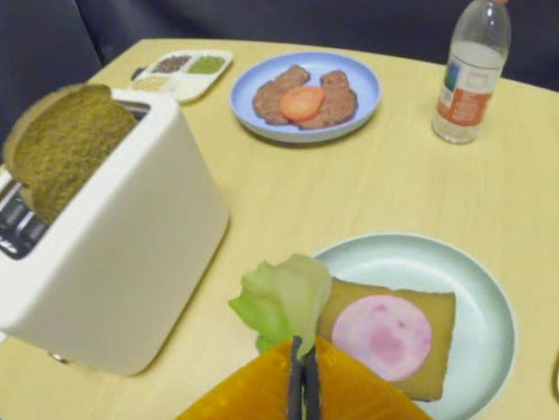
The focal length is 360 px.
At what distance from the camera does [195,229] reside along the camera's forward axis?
0.979 feet

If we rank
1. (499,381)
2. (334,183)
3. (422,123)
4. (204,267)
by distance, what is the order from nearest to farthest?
(499,381) → (204,267) → (334,183) → (422,123)

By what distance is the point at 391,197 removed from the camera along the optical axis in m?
0.367

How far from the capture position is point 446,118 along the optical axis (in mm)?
380

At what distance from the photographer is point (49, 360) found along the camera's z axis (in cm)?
27.8

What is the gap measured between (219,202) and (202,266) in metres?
0.069

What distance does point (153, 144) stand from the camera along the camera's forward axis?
0.726ft

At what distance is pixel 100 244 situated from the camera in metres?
0.199

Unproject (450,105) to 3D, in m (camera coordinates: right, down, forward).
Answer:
(0.195, -0.136, 0.362)

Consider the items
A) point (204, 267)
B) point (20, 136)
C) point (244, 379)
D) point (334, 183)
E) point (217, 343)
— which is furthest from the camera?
point (334, 183)

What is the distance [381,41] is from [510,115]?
0.327 meters

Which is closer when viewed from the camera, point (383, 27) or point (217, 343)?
point (217, 343)

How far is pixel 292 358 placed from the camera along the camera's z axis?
0.408ft

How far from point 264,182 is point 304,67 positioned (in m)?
0.245

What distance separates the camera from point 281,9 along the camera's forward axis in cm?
62.5

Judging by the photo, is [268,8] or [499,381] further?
[268,8]

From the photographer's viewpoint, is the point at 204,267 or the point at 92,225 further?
the point at 204,267

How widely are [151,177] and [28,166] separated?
3.36 inches

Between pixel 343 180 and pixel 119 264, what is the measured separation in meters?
0.256

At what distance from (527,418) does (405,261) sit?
0.688 feet

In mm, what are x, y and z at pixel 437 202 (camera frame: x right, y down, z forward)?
(166, -7, 354)

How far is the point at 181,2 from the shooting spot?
66.3 centimetres

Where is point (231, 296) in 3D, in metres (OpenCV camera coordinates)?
(-0.044, 0.090, 0.316)
